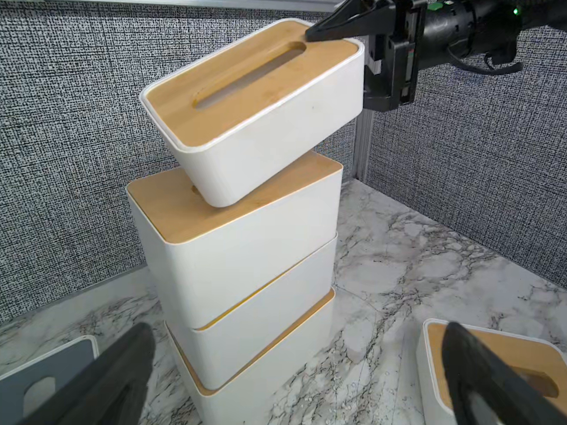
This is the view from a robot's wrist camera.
**Question:** Are my finger tips less than 12cm off from the bamboo-lidded tissue box at x=242, y=111?
**Answer:** No

**Question:** Based on the hand-eye camera, up or down to aim at the lid at x=210, y=97?
**Answer:** Up

**Question:** Find the left/right offset of the lid at x=210, y=97 relative to the tips of the gripper.
**Answer:** 6.8cm left

**Question:** Along the gripper's pointing direction, would the lid at x=210, y=97 lie beyond a 7.9cm advance?
**Answer:** Yes

